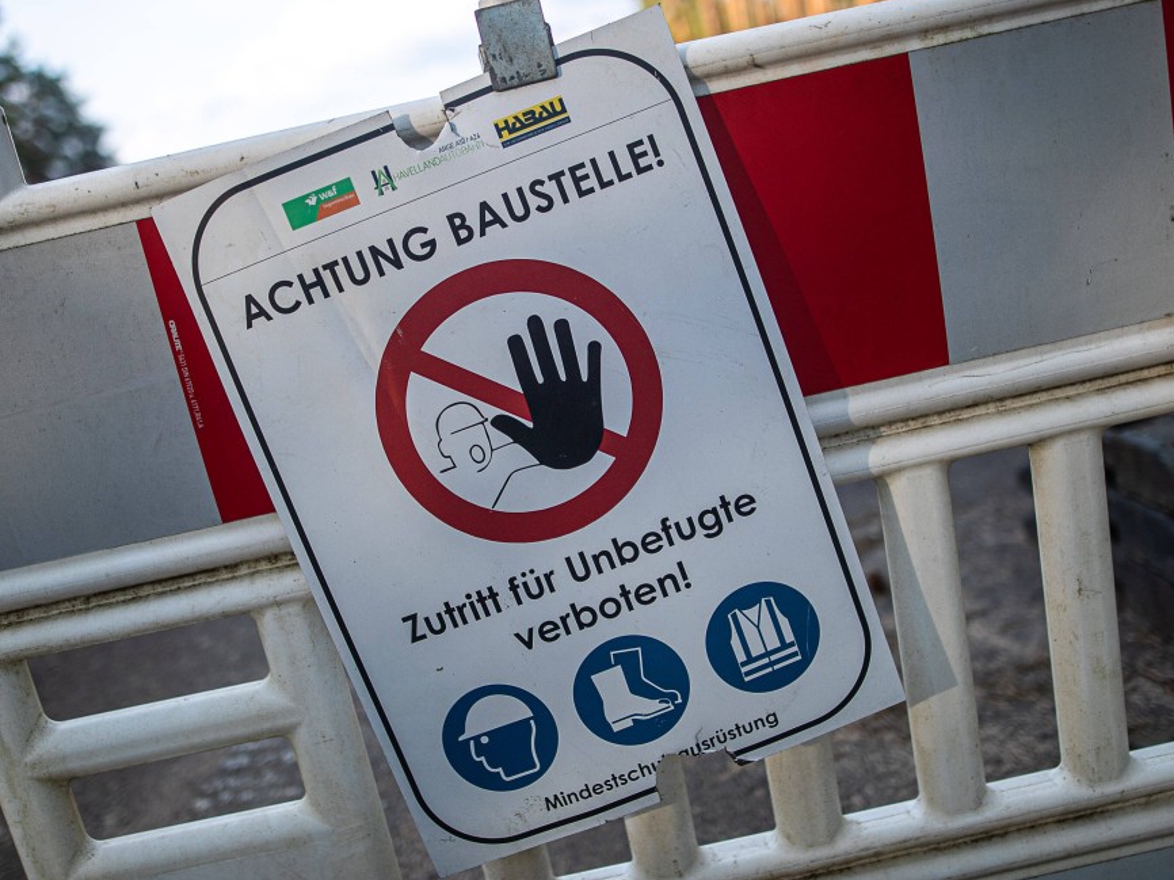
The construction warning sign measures 40.8 cm across.
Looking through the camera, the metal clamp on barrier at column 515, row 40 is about 88.7 cm away.
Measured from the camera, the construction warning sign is 92.6 cm away.
